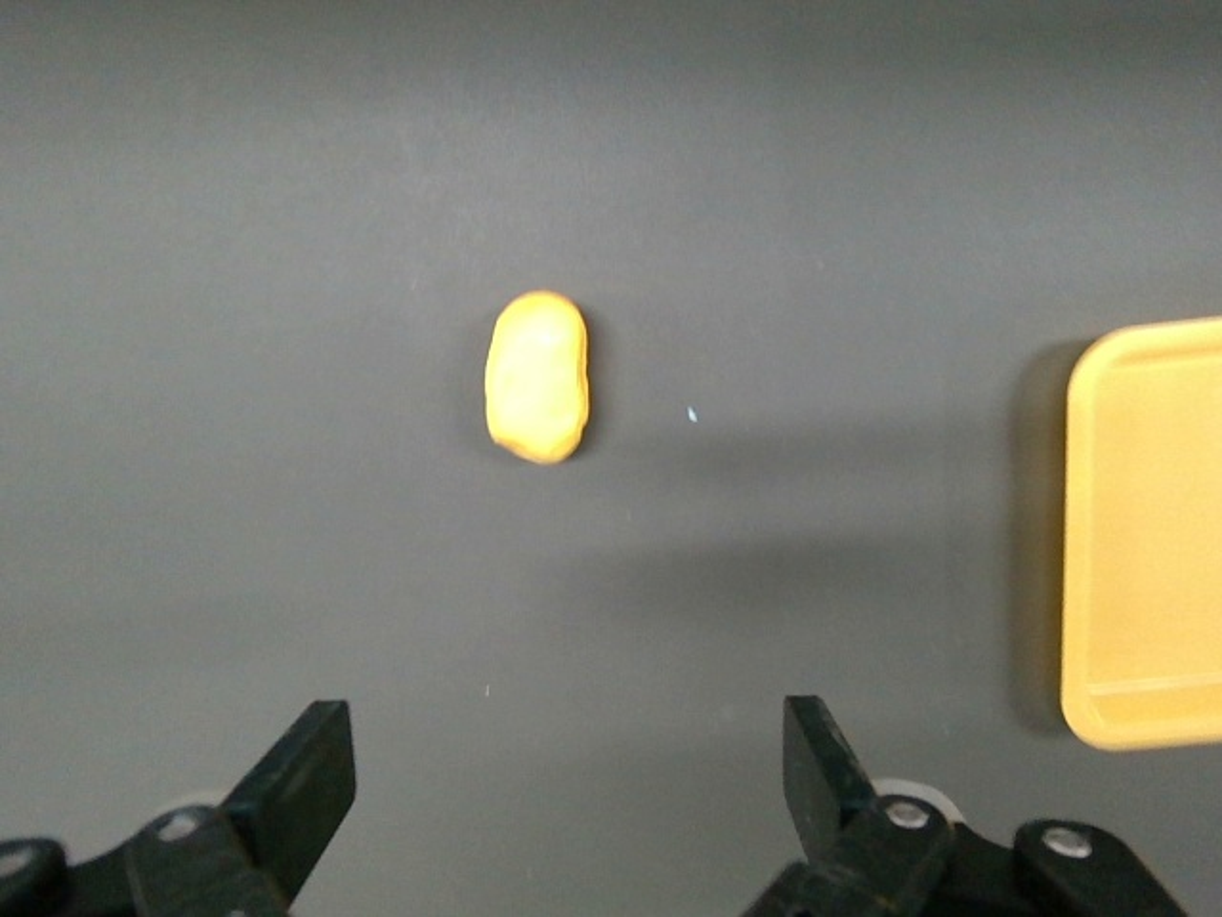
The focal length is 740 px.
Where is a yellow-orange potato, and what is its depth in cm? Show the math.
Pixel: (537, 375)
Edges: (533, 291), (541, 462)
Size in the image = sqrt((541 - 533)**2 + (462 - 291)**2) = 171 px
True size ~ 9.5 cm
Depth = focal length * true size / size in the image = 740 * 9.5 / 171 = 41.1 cm
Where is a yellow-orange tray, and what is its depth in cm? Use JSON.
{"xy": [1146, 537], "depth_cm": 45.6}
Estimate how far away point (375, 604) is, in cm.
47.5
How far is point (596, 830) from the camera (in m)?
0.51
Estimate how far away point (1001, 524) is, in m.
0.46
